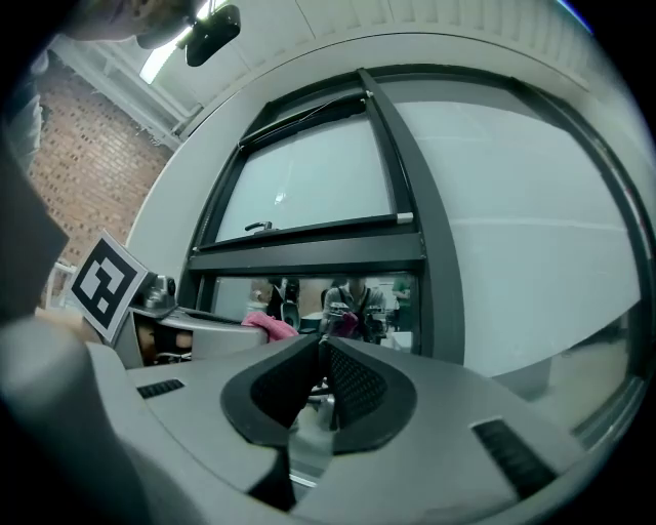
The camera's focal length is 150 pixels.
How much further away from here is the surface at (286, 173) than the surface at (254, 252)? -> Approx. 19.1 cm
Who's farther from the camera here, the surface at (335, 195) or the surface at (463, 212)? -> The surface at (335, 195)
Find the distance between the surface at (195, 275) and the camera. -> Approx. 62.2 cm
Give me the range from the camera to the surface at (372, 277). -> Approx. 41.1 cm
